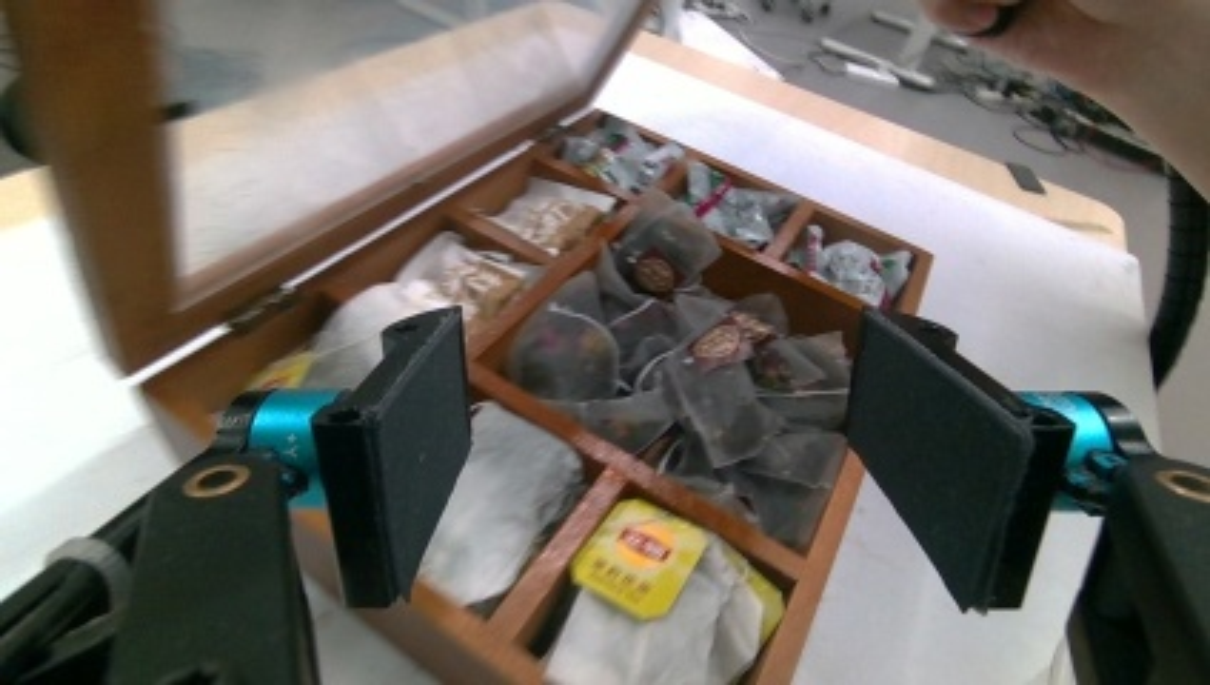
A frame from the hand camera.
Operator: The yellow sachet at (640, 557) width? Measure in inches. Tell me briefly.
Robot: It's about 1.1 inches across.
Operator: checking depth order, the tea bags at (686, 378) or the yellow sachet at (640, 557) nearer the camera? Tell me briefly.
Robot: It looks like the yellow sachet is nearer.
